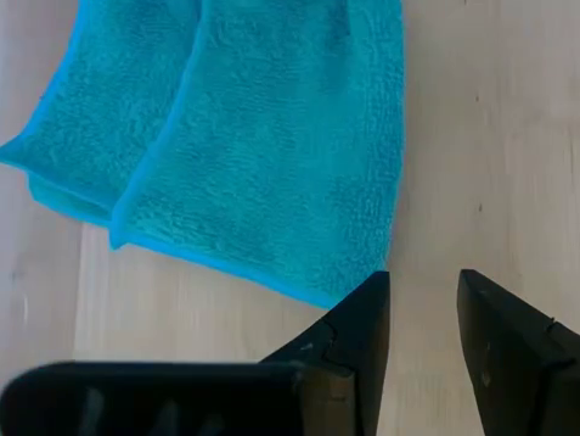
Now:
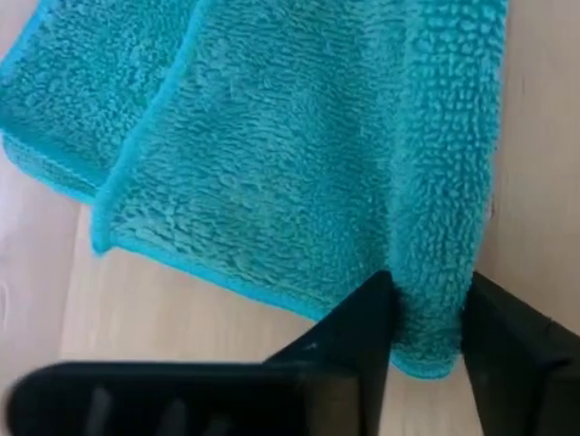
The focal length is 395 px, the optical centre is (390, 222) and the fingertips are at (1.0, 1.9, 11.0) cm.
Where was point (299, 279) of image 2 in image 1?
[261, 255]
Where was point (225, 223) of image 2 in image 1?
[209, 219]
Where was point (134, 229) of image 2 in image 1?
[142, 228]
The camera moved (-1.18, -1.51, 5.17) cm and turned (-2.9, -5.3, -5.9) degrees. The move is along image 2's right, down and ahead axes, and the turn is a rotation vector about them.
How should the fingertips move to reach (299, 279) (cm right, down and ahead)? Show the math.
Same point in image 1: (261, 255)
Lens distortion: small
Without the rotation = (261, 255) rotated by (2.9, 5.3, 5.9) degrees = (299, 223)
Disparity in y = 223 − 279 = -56 px
Pixels from centre = 223 − 222 = 1 px
Depth = (focal length × move down − pixels from centre × move ahead) / disparity = (395 × (-1.51) − 1 × 5.17) / (-56) = (-596.45 − 5.17) / (-56) = -601.62 / (-56) = 10.7 cm
Right of the camera = (x − centre x) × depth / focal length = (299 − 390) × 10.7 / 395 = -2.5 cm
Down from the camera = (y − centre y) × depth / focal length = (279 − 222) × 10.7 / 395 = 1.5 cm
From the fingertips = (right, down, depth) − fingertips = (-2.5, 1.5, 10.7) − (1.0, 1.9, 11.0) = (-3.5, -0.4, -0.3) cm
Between the fingers? maybe
